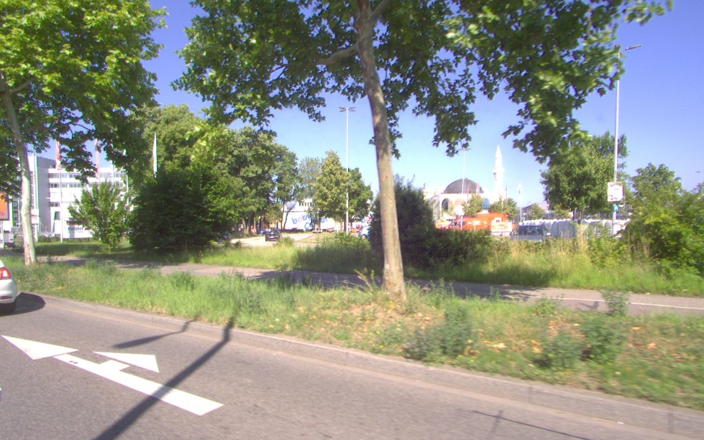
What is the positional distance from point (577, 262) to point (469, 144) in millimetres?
4826

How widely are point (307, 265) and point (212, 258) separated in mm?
5574

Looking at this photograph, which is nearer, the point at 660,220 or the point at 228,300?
the point at 228,300

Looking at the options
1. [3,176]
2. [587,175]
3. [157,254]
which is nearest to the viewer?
[157,254]

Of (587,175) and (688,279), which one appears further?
(587,175)

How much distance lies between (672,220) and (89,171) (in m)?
22.3

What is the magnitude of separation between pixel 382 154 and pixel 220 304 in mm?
3640

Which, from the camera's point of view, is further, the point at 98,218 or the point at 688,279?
the point at 98,218

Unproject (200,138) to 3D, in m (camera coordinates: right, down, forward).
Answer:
(-2.90, -1.49, 7.58)

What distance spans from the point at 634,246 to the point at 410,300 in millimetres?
8590

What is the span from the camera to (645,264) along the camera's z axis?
10.6m

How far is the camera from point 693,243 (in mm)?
10037

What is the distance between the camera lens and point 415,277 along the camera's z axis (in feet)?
41.5

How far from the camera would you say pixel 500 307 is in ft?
21.7

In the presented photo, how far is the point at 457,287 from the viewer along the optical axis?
35.2 ft

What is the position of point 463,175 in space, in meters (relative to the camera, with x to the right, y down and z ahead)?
(16.60, -6.33, 58.90)

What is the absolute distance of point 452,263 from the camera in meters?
13.4

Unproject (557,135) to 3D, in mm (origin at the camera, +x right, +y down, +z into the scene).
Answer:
(3491, -1371, 6764)

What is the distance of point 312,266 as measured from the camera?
1535 centimetres

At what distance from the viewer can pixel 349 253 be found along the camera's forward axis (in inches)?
630

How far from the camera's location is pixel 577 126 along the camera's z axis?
5.83m

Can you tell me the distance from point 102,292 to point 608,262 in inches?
511

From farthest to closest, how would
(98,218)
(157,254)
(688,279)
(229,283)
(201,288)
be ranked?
(98,218) → (157,254) → (688,279) → (229,283) → (201,288)
